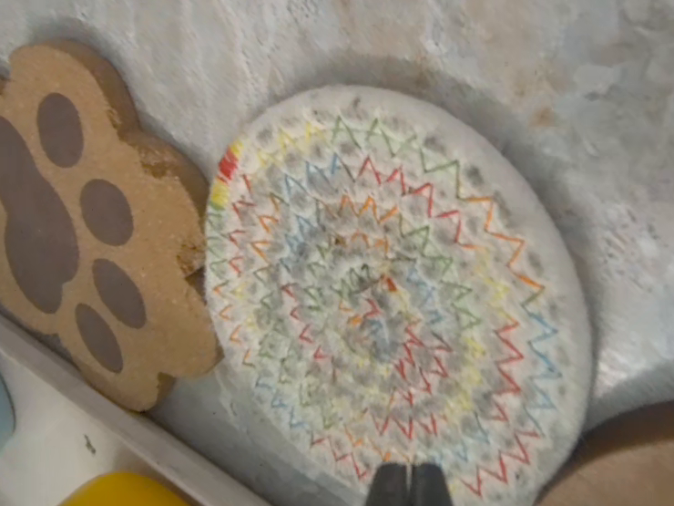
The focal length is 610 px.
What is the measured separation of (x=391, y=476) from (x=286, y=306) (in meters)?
0.076

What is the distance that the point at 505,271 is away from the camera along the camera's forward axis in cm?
12.4

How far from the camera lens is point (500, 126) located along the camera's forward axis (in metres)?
0.118

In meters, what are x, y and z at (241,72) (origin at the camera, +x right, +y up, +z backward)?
(-0.023, 0.042, -0.149)

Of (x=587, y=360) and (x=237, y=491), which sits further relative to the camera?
(x=237, y=491)

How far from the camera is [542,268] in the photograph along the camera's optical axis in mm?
118

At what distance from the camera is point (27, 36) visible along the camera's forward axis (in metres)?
0.190

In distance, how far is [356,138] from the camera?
130 millimetres

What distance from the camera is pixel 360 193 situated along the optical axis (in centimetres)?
13.7

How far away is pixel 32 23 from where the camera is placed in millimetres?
187

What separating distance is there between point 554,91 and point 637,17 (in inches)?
0.76

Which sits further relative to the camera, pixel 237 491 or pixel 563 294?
pixel 237 491

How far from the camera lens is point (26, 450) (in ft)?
1.008

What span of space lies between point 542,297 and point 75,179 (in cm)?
14.2

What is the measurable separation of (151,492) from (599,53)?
0.201 metres

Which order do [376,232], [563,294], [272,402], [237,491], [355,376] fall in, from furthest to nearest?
[237,491]
[272,402]
[355,376]
[376,232]
[563,294]

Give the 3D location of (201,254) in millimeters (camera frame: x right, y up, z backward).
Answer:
(-37, 1, -180)

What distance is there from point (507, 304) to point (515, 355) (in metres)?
0.011

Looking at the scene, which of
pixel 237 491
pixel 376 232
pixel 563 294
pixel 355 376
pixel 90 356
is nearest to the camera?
pixel 563 294

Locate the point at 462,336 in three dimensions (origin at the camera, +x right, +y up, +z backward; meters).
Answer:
(0.028, -0.017, -0.138)

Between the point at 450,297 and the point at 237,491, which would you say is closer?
the point at 450,297

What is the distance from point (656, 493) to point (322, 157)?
9.3cm

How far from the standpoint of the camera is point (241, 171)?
0.504 ft
